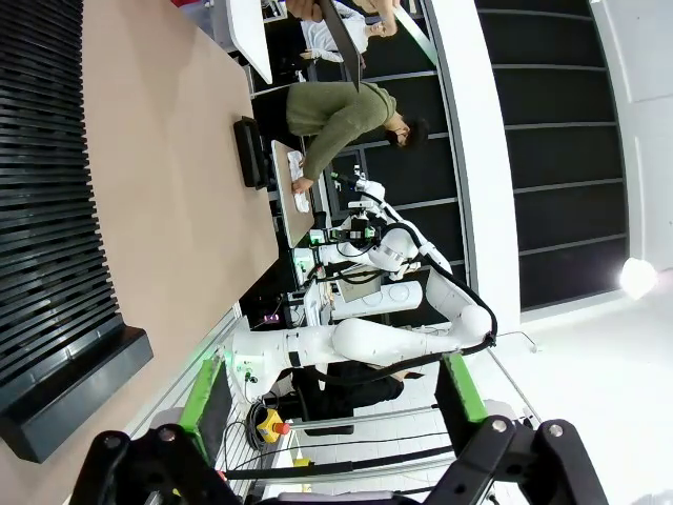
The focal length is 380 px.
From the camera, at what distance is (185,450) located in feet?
0.283

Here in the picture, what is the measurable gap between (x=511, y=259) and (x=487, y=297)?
623 mm

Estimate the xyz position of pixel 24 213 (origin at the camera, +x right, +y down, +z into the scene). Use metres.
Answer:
(-0.230, -0.034, 0.213)

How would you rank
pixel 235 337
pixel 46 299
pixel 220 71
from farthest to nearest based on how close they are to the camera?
pixel 235 337, pixel 220 71, pixel 46 299

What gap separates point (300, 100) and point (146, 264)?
1.911 metres

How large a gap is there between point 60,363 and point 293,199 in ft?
6.851

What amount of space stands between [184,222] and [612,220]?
6249 mm

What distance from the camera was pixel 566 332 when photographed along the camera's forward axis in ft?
14.762

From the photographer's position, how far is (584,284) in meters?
5.093

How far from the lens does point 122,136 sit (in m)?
0.393

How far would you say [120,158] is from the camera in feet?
1.269

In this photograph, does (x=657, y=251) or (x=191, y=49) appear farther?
(x=657, y=251)

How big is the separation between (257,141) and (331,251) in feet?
4.141

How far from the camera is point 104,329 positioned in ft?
0.956

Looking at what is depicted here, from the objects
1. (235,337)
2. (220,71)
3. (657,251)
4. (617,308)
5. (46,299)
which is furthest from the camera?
(617,308)

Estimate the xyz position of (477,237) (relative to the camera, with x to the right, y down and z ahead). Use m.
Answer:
(1.874, -0.279, 4.800)

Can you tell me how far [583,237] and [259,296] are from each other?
503.8cm

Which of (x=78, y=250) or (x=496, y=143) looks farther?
(x=496, y=143)

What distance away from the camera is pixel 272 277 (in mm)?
2029

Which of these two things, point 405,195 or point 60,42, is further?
point 405,195

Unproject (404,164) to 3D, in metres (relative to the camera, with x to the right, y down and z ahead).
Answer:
(0.897, -1.231, 4.856)

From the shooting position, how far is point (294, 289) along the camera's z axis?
6.697 ft

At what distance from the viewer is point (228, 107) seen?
839mm
